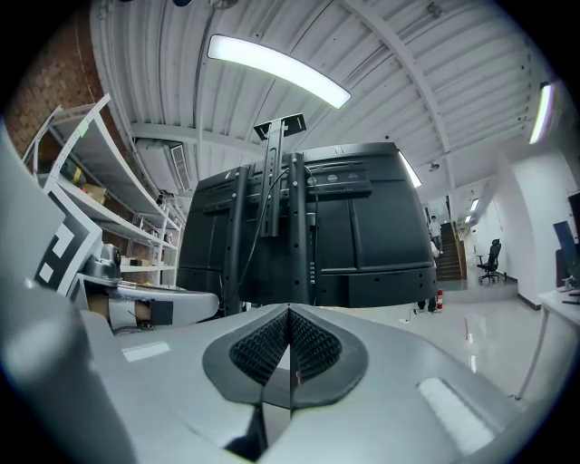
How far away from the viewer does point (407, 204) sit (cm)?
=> It's about 40.5cm away.
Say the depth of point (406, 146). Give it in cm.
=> I'd estimate 158.3cm.
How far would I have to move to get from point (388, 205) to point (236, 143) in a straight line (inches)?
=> It comes to 78.8in.
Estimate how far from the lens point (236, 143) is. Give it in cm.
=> Roughly 162.6cm.
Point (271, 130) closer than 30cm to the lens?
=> no
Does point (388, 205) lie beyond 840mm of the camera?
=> no
